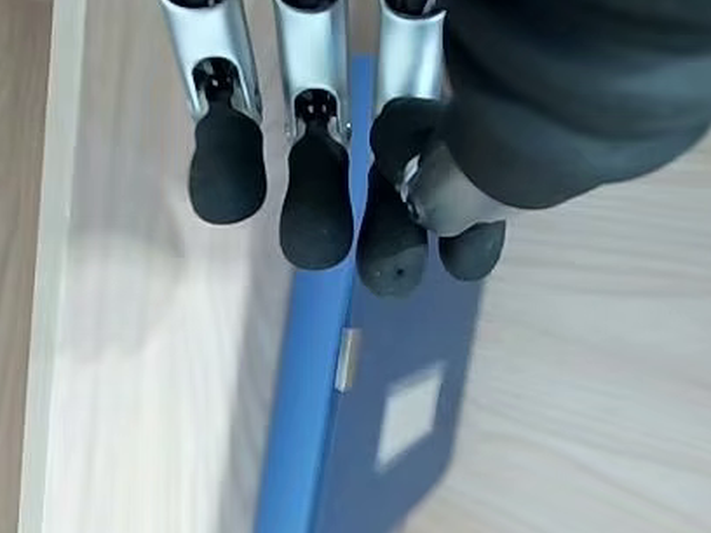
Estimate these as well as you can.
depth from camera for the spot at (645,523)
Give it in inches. 16.6 inches
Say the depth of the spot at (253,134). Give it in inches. 4.8 inches
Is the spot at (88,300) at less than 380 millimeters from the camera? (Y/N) Y
